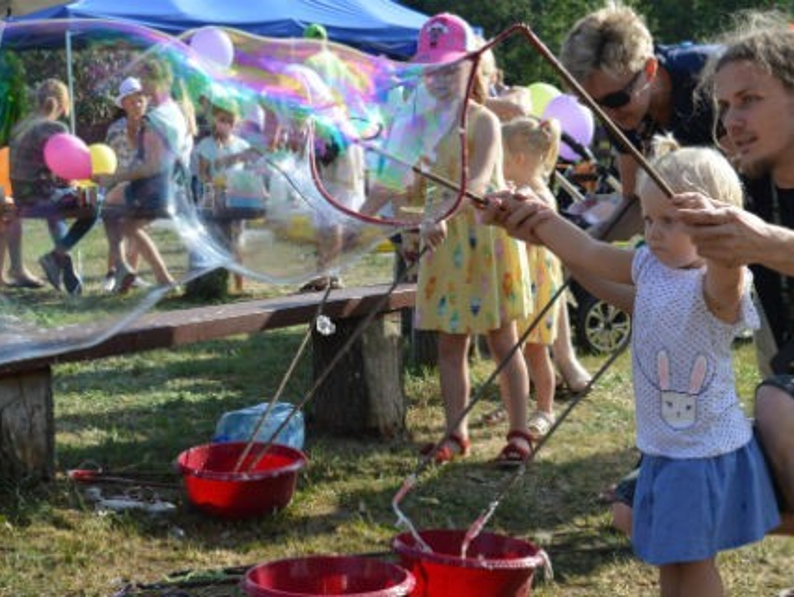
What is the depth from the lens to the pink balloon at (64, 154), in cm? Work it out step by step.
Edges: (43, 156), (91, 156)
Actual size across the view: about 11.6 cm
Size in pixels = 91 - 43 = 48 px
Focal length: about 1460 px
Distance from the camera = focal length * actual size / size in pixels = 1460 * 11.6 / 48 = 352.8 cm
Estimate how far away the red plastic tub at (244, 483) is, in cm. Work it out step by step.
Edges: (176, 462), (307, 462)
Actual size across the view: about 38.4 cm
Size in pixels = 307 - 176 = 131 px
Distance from the camera = focal length * actual size / size in pixels = 1460 * 38.4 / 131 = 428.0 cm
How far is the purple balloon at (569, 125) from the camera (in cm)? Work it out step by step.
Edges: (546, 104), (590, 154)
Actual size across the view: about 33.5 cm
Size in pixels = sqrt((590 - 546)^2 + (154 - 104)^2) = 67 px
Distance from the camera = focal length * actual size / size in pixels = 1460 * 33.5 / 67 = 730.0 cm
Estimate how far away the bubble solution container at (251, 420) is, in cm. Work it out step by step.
Edges: (216, 422), (305, 430)
Actual size across the view: about 30.3 cm
Size in pixels = sqrt((305 - 216)^2 + (430 - 422)^2) = 89 px
Distance from the camera = focal length * actual size / size in pixels = 1460 * 30.3 / 89 = 497.1 cm
